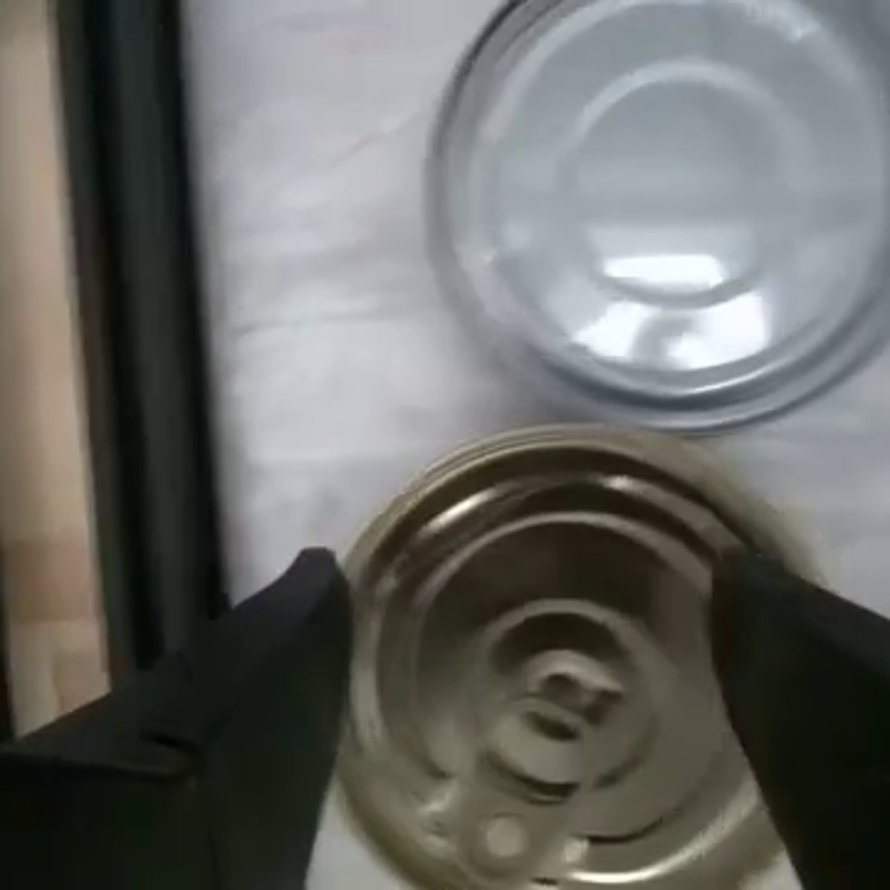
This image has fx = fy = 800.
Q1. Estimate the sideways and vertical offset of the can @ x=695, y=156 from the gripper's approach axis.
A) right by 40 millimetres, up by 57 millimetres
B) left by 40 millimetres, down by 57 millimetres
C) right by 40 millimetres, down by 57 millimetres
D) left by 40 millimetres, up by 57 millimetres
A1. A

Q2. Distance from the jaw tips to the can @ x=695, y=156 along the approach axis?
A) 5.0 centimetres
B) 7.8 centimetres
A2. B

